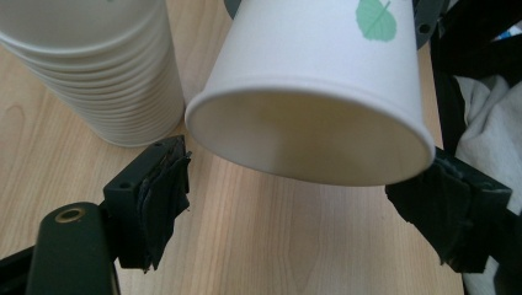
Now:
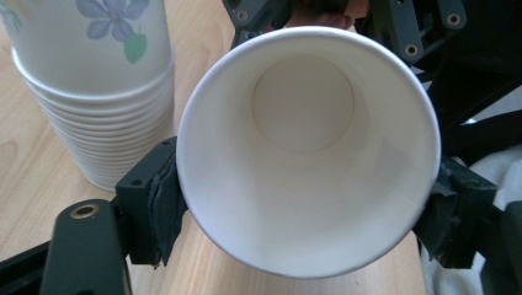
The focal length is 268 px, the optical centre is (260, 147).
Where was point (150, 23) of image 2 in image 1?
out of view
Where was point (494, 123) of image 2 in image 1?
out of view
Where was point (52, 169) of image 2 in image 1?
[63, 129]
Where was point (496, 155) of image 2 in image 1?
out of view
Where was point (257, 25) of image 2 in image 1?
out of view
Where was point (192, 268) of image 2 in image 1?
[217, 215]
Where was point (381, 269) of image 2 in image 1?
hidden
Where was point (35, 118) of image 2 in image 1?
[32, 77]
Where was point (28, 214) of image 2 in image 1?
[51, 176]
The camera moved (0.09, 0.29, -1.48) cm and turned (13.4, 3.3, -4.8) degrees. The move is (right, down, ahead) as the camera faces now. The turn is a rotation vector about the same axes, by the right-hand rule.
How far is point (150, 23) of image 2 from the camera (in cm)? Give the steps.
Match in image 1: out of view, so can't triangulate
Estimated depth ~ 11.7 cm
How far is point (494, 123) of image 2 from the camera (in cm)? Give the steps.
Match in image 1: out of view, so can't triangulate
Estimated depth ~ 32.0 cm
